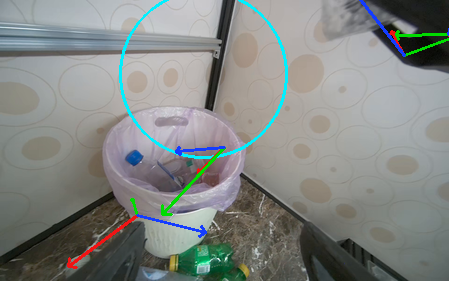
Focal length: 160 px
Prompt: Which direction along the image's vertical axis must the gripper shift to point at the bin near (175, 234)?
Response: down

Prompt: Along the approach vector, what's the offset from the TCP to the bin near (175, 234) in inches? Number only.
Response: 5.7

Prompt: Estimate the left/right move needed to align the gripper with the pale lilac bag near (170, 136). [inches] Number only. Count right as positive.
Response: -5.8

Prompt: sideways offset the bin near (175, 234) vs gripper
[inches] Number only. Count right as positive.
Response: -3.7

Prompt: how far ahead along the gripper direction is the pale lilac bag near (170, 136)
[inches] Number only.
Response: 13.9

